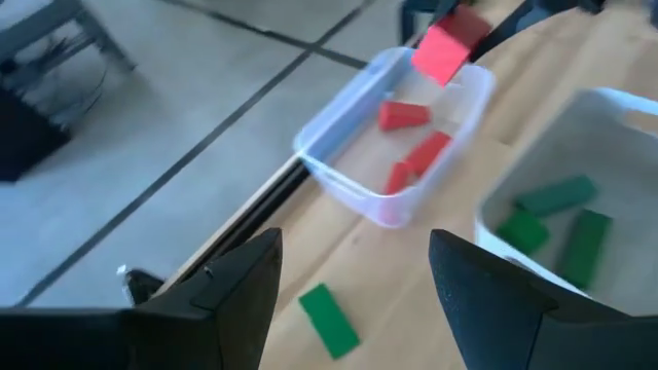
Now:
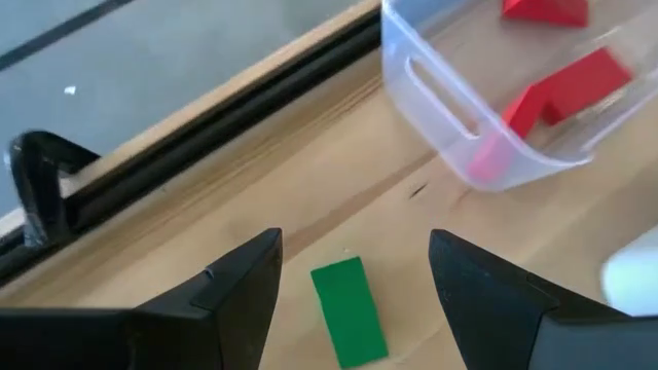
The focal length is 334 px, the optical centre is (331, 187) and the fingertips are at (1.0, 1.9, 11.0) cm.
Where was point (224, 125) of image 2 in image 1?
[237, 235]
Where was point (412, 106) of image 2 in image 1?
[340, 195]
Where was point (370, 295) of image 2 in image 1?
[340, 308]
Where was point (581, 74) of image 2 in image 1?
[427, 147]
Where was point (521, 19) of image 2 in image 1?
[392, 128]
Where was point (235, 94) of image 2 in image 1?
[241, 216]
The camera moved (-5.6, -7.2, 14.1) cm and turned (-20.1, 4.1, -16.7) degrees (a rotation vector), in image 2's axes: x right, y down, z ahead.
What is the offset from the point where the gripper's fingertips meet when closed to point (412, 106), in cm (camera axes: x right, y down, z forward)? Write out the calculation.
Same point in image 1: (340, 195)
Lens distortion: small
Corrected for the turn = (340, 195) rotated by (20.1, -4.1, 16.7) degrees = (331, 74)
Shift in x = 331 - 412 = -81 px
Pixels from centre = 331 - 331 = 0 px
Depth = (focal length * move right - pixels from centre * move ahead) / shift = (334 * (-5.6) - 0 * 14.1) / (-81) = (-1870.4 - 0) / (-81) = -1870.4 / (-81) = 23.1 cm
Right of the camera = (x - centre x) * depth / focal length = (412 - 331) * 23.1 / 334 = 5.6 cm
Down from the camera = (y - centre y) * depth / focal length = (106 - 187) * 23.1 / 334 = -5.6 cm
Offset = (right, down, depth) - fingertips = (5.6, -5.6, 23.1) - (1.0, 1.9, 11.0) = (4.6, -7.5, 12.1) cm
Between the fingers? no
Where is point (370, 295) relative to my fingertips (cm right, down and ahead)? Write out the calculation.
Same point in image 1: (340, 308)
Lens distortion: small
Corrected for the turn = (340, 308) rotated by (20.1, -4.1, 16.7) degrees = (300, 182)
Shift in y = 182 - 295 = -113 px
Pixels from centre = 182 - 187 = -5 px
Depth = (focal length * move down - pixels from centre * move ahead) / shift = (334 * (-7.2) - (-5) * 14.1) / (-113) = (-2404.8 - (-70.5)) / (-113) = -2334.3 / (-113) = 20.7 cm
Right of the camera = (x - centre x) * depth / focal length = (370 - 331) * 20.7 / 334 = 2.4 cm
Down from the camera = (y - centre y) * depth / focal length = (295 - 187) * 20.7 / 334 = 6.7 cm
Offset = (right, down, depth) - fingertips = (2.4, 6.7, 20.7) - (1.0, 1.9, 11.0) = (1.4, 4.8, 9.7) cm
Between the fingers? no
